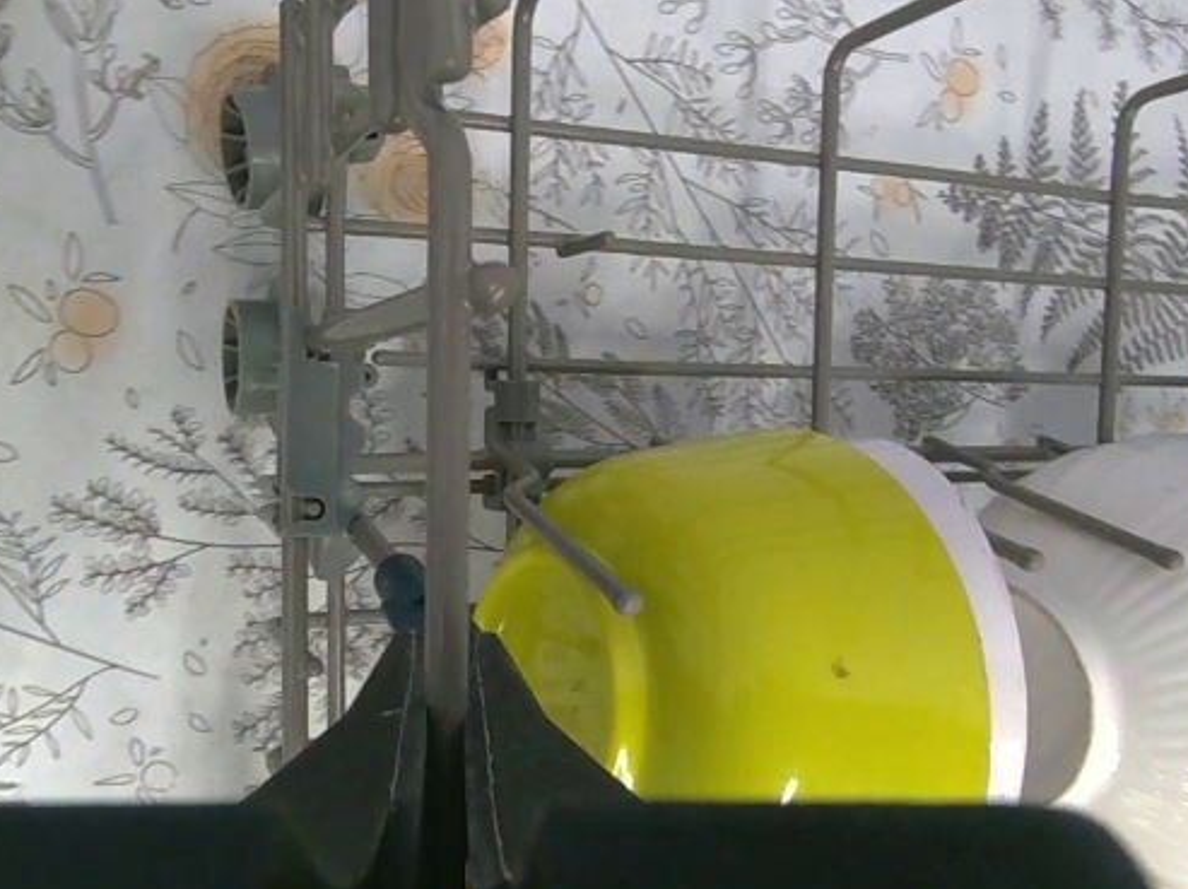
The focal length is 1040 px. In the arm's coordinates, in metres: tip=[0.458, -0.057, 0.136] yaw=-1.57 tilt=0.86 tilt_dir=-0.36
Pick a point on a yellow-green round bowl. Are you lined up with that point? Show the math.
Yellow-green round bowl: at (808, 678)
Spot straight below the gripper: (276, 544)
Offset right in the picture: about 0.053 m
Offset up in the picture: about -0.008 m
Picture right, in the arm's axes = (cos(yaw), sin(yaw)) = (cos(-1.57), sin(-1.57)) = (0.001, -1.000)
Picture up, in the arm's axes = (-sin(yaw), cos(yaw)) = (1.000, 0.001)
Move = offset right * picture right + offset up * picture up = 0.053 * (0.001, -1.000) + (-0.008) * (1.000, 0.001) = (-0.008, -0.053) m
Target = tip + move = (0.458, -0.057) + (-0.008, -0.053) = (0.450, -0.110) m
Distance to move = sqrt((-0.008)^2 + (-0.053)^2) = 0.054 m
Lined up (within 0.02 m)? 0.054 >= 0.02, so no
